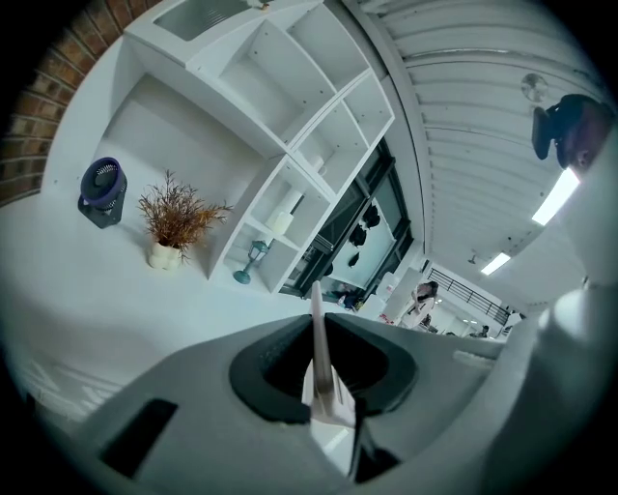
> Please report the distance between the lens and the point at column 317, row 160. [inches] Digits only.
22.7
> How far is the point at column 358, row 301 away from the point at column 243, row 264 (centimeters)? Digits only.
262.4
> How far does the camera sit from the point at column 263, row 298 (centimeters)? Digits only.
56.2
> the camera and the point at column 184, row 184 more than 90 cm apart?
No.
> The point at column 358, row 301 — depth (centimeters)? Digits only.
274.7
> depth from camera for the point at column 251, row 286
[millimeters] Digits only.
578
